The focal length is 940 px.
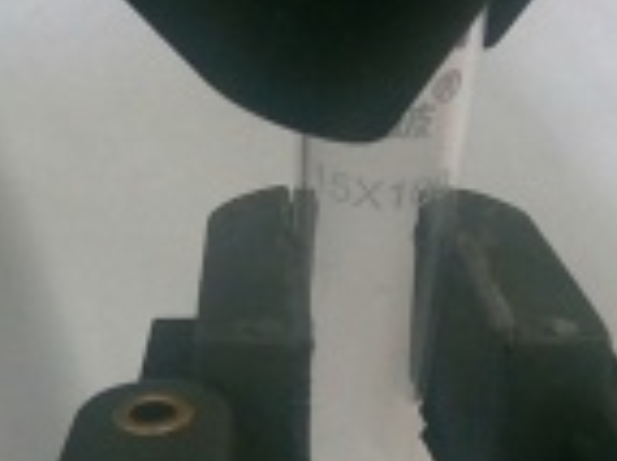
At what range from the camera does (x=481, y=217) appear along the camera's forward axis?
96 millimetres

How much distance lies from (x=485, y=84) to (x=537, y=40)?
25 millimetres

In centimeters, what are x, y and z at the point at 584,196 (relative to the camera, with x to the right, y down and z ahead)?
(7.0, -0.9, 24.0)

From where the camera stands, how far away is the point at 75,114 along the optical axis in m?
0.254

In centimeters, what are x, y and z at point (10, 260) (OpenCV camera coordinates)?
(-7.1, 0.7, 22.3)

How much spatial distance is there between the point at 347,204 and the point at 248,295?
0.012m

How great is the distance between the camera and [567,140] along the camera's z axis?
0.828 ft

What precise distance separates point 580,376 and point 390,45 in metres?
0.034

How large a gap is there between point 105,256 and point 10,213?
0.094 feet

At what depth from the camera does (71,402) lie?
20.0cm

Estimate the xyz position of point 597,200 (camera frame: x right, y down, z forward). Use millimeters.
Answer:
(73, -7, 240)

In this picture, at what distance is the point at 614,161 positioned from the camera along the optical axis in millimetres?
248

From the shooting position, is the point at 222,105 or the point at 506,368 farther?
the point at 222,105

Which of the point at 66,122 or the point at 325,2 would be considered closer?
the point at 325,2

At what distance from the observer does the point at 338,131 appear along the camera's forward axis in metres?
0.066

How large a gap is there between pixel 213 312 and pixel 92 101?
18.8 centimetres

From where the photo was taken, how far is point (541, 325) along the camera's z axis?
78 mm

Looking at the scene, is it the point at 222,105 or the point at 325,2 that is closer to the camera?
the point at 325,2

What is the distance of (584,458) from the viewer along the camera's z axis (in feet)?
0.249

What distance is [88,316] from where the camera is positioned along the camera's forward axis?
0.701 feet
